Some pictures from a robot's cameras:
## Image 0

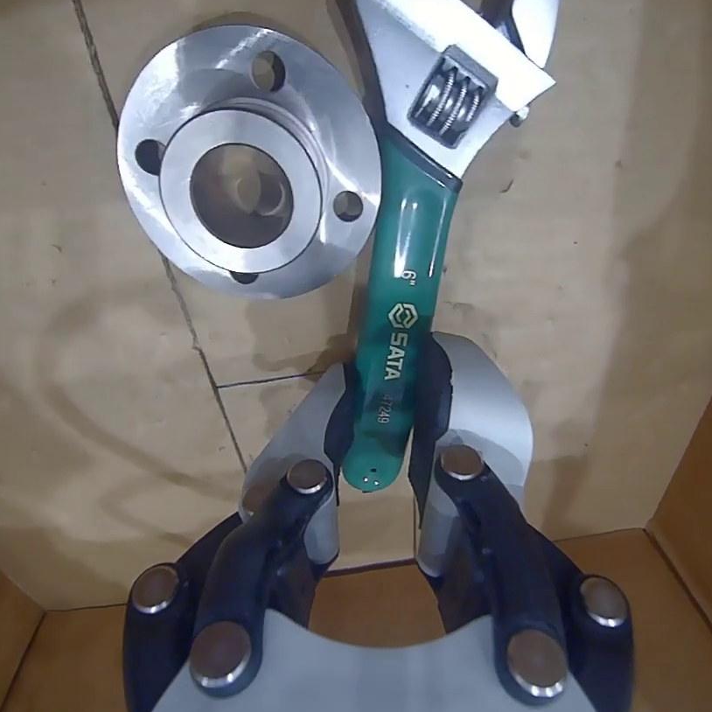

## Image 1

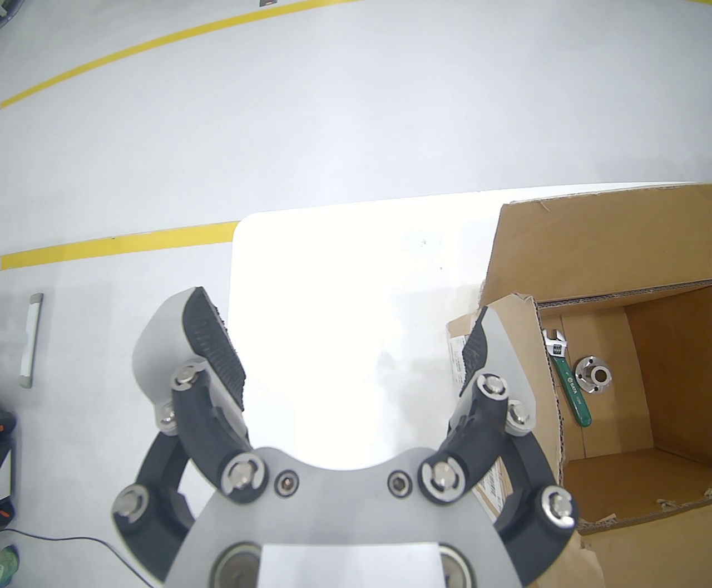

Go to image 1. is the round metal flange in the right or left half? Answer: Right
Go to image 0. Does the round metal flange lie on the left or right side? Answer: Left
